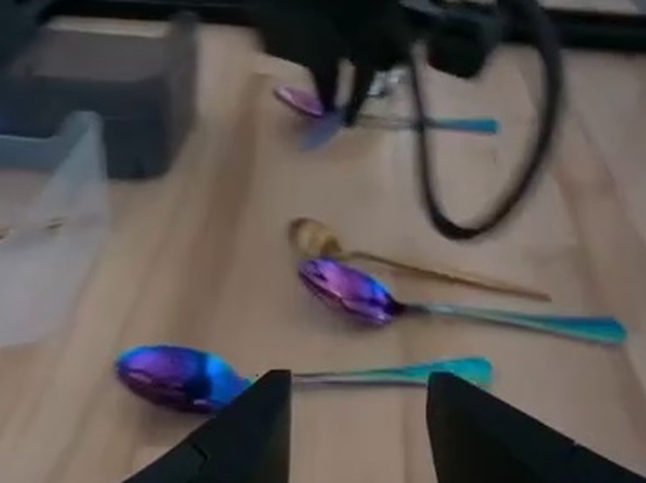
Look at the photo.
Q: distance left right from fingers to the gold spoon at (x=311, y=238)?
A: 0.6 inches left.
Q: distance from fingertips to the iridescent spoon at (x=351, y=292)?
A: About 9.0 inches.
Q: Distance from the jaw tips to the gold spoon at (x=311, y=238) along the approach axis?
A: About 10.7 inches.
